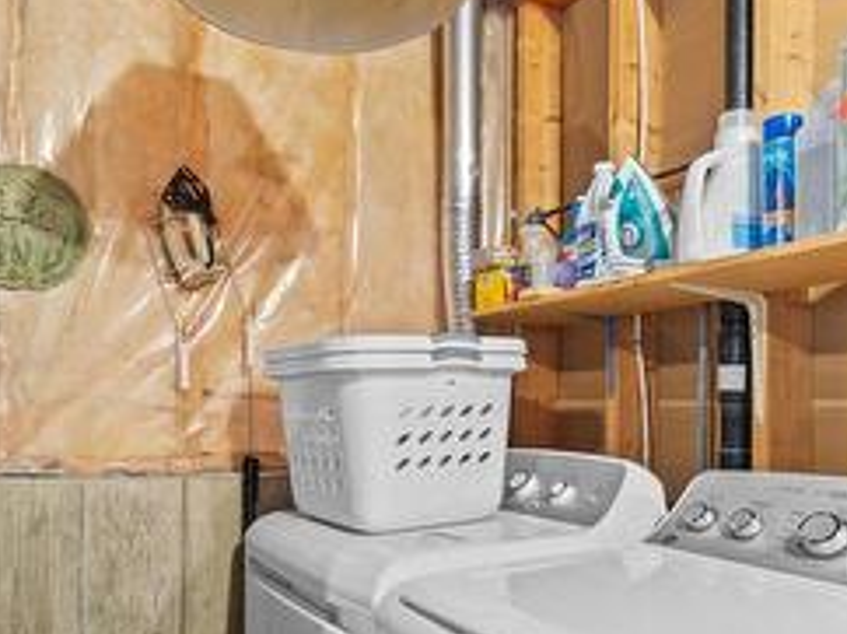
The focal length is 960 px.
estimated depth of the white laundry basket seen at (x=397, y=425):
1.7 m.
which nearer the spot at pixel (x=379, y=103) vs the spot at pixel (x=351, y=471):
The spot at pixel (x=351, y=471).
measured distance the spot at pixel (x=299, y=106) to the spot at pixel (x=379, y=103):
0.2 m.
the spot at pixel (x=211, y=562) camera distance:
2.1 m.
estimated 3D distance, the white laundry basket seen at (x=397, y=425) to the spot at pixel (x=211, y=562):
0.7 m.
camera depth of the spot at pixel (x=299, y=106):
2.3 m.
